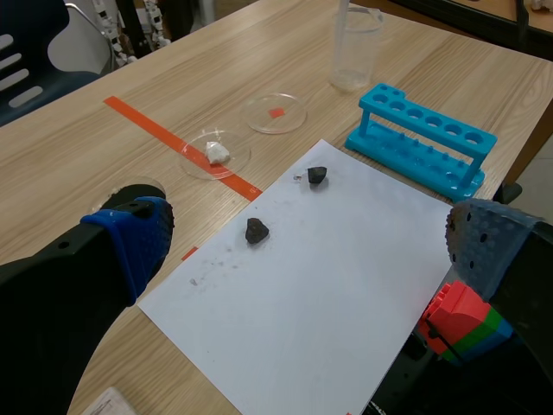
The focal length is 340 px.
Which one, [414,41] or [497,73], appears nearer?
[497,73]

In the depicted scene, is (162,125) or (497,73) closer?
(162,125)

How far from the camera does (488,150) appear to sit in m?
0.342

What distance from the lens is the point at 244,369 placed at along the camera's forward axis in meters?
0.285

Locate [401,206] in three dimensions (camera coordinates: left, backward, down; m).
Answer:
(-0.140, -0.391, -0.009)

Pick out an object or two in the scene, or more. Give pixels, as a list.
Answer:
- blue plastic tube rack [422,138]

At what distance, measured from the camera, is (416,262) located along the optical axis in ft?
1.135

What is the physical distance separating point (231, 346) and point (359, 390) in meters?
0.113

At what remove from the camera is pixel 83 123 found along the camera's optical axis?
49.3 centimetres

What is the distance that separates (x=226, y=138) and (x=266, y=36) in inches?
12.04

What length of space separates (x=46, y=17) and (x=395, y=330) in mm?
1193

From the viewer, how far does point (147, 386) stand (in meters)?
0.277

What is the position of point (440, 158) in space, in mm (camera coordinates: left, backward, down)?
(-197, -415, -68)

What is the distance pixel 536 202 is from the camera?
1.104 meters

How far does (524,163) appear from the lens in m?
0.921

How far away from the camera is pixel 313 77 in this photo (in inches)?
22.06

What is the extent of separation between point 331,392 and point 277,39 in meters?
0.609

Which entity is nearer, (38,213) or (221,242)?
(221,242)
